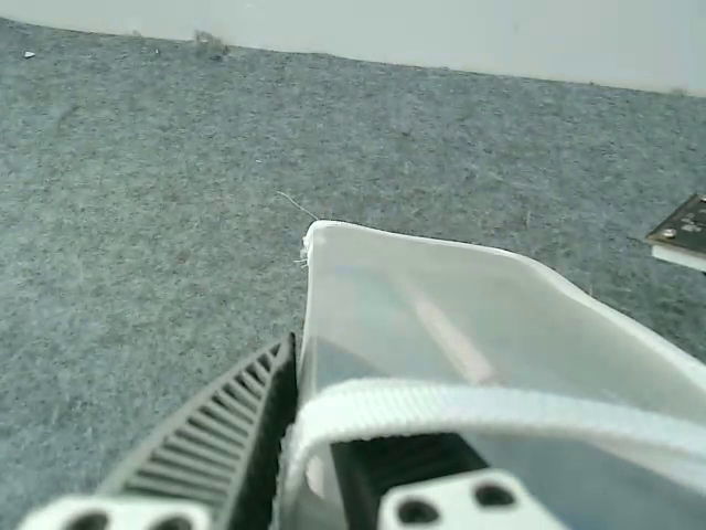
Input: Let me know the depth of the point at (30, 442). In cm, please.
Output: 20.9 cm
Input: Let me know the depth of the point at (389, 476). In cm, please.
Output: 8.5 cm
Input: Let me know the depth of the point at (600, 126). In cm, please.
Output: 32.0 cm
Input: Let me know the depth of the point at (389, 112). In cm, please.
Output: 33.1 cm
Input: Let me know the depth of the point at (642, 242). In cm, please.
Output: 26.8 cm
Input: Let me know the depth of the point at (542, 276). In cm, please.
Output: 23.2 cm
